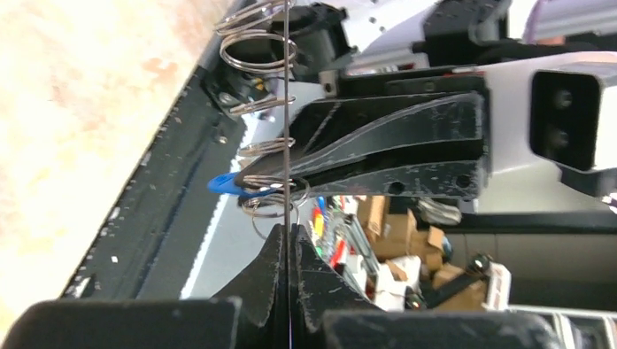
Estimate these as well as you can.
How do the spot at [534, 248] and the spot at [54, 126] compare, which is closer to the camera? the spot at [54, 126]
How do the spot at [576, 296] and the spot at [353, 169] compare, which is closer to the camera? the spot at [353, 169]
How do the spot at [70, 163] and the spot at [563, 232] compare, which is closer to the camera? the spot at [70, 163]
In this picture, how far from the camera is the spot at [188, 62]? around 0.432 m
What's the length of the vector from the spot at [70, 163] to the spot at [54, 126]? around 0.031 m
